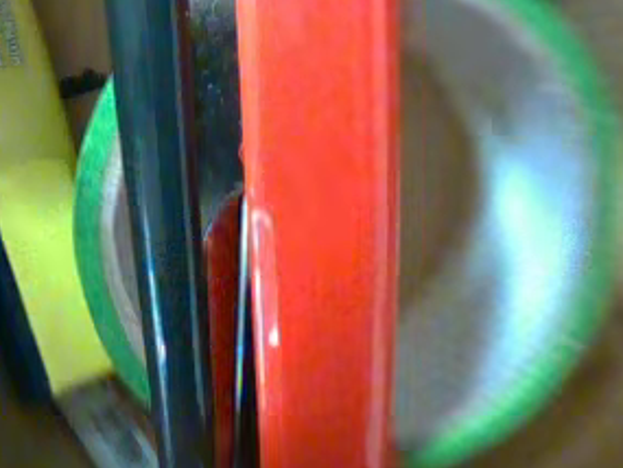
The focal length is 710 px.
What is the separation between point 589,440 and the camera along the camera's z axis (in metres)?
0.19

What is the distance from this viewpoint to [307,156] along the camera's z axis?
0.211ft

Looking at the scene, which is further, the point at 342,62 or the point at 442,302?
the point at 442,302

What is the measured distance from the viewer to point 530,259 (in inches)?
5.46

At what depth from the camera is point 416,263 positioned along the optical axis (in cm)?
16.8

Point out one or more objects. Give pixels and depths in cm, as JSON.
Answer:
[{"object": "green tape roll", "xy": [567, 294], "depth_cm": 12.4}]

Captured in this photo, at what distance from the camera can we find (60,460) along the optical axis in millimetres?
144

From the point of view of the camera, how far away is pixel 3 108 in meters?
0.13

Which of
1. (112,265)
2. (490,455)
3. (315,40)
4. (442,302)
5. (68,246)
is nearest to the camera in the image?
(315,40)

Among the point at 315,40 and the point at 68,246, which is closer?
the point at 315,40

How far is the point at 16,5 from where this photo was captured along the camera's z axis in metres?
0.13

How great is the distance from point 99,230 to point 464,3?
66 mm

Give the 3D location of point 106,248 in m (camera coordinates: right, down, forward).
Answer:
(-0.032, 0.002, 0.109)

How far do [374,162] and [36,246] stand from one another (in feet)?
0.28

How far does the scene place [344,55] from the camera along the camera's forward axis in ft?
0.20

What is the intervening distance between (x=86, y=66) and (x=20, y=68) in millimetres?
17

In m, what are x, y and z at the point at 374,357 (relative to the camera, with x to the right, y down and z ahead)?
(0.006, 0.012, 0.068)

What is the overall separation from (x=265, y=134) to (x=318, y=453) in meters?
0.03
